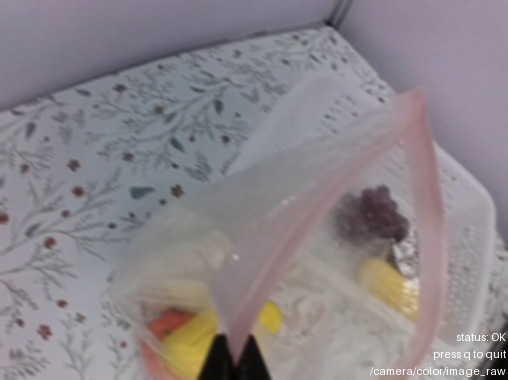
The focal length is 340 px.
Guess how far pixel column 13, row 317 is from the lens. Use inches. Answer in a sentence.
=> The camera is 11.4 inches from pixel column 13, row 317.
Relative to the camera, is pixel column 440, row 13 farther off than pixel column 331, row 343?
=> yes
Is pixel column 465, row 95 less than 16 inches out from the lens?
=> no
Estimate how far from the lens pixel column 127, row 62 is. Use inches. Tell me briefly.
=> Roughly 19.5 inches from the viewpoint.
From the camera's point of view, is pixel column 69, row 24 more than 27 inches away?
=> no
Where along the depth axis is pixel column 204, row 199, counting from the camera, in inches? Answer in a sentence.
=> Pixel column 204, row 199 sits about 16.0 inches away.
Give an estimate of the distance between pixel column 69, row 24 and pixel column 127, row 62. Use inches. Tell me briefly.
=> roughly 5.3 inches
